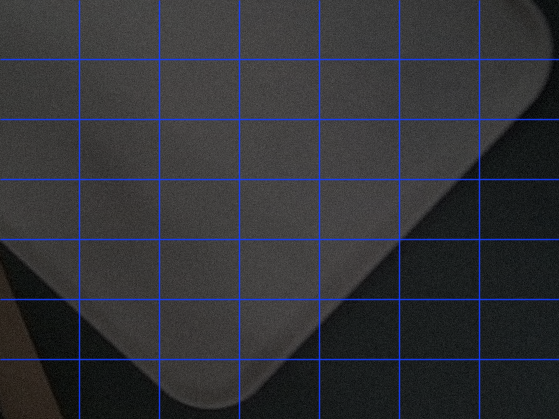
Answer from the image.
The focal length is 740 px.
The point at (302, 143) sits 387 mm from the camera.
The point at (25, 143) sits 394 mm from the camera.
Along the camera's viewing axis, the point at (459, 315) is 393 mm out.
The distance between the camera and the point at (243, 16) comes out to 382 mm.
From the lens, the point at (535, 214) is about 385 mm away.
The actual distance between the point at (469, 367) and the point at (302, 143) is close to 148 mm.
